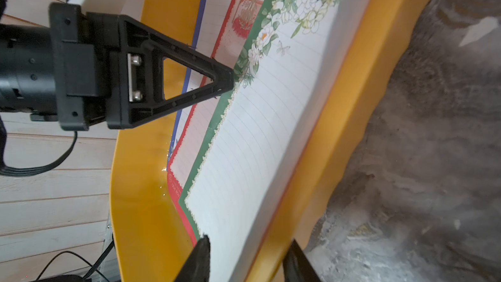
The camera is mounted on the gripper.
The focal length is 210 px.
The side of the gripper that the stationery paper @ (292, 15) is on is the right.
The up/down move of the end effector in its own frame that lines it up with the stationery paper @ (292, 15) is 87 mm up.
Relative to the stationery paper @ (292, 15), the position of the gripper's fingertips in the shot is lower.
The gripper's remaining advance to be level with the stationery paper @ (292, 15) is 98 mm.
